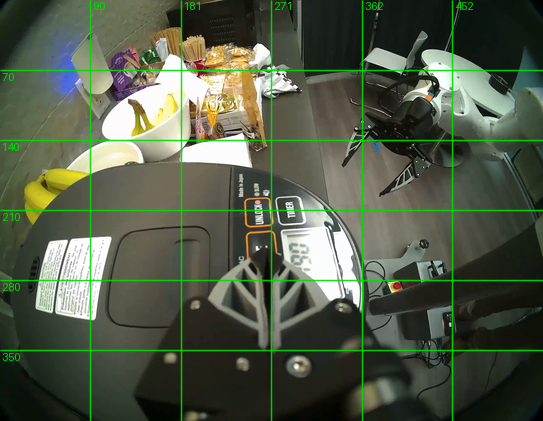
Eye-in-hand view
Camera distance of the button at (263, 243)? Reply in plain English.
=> About 12.3 cm.
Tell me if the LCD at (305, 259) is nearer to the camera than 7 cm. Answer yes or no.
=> no
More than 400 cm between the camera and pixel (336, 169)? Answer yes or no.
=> no
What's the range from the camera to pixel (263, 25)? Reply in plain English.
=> I'd estimate 125.5 cm.
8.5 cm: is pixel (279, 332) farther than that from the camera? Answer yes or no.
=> no
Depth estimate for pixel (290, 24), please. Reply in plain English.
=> Depth: 126.2 cm.
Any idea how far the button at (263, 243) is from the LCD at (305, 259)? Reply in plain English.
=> About 2.7 cm.
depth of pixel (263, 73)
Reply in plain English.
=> Pixel (263, 73) sits about 78.6 cm away.
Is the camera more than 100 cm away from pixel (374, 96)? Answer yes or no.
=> yes
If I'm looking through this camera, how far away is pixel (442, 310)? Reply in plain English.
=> About 79.7 cm.
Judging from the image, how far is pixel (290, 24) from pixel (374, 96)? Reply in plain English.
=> roughly 133.4 cm
